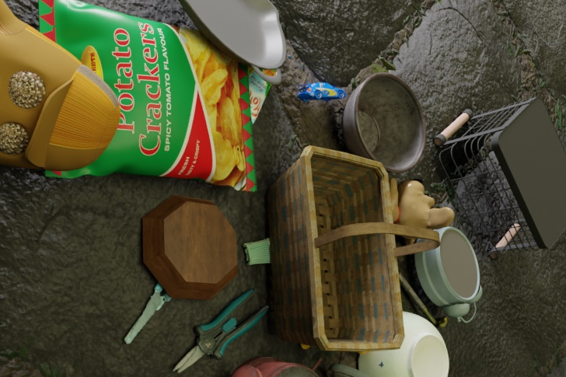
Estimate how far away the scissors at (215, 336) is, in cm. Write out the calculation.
Edges: (174, 372), (265, 306)
Real size across the view ≈ 13.5 cm
Size in the image = √((265 − 174)² + (372 − 306)²) = 112 px
Focal length ≈ 710 px
Depth = focal length × real size ÷ size in the image = 710 × 13.5 ÷ 112 = 85.6 cm
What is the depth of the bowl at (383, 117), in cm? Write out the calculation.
Edges: (388, 72), (388, 171)
Real size across the view ≈ 14.4 cm
Size in the image = 171 − 72 = 99 px
Depth = focal length × real size ÷ size in the image = 710 × 14.4 ÷ 99 = 103.3 cm
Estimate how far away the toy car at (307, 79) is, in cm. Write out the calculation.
Edges: (286, 56), (346, 98)
Real size across the view ≈ 10.1 cm
Size in the image = √((346 − 286)² + (98 − 56)²) = 73 px
Depth = focal length × real size ÷ size in the image = 710 × 10.1 ÷ 73 = 98.2 cm
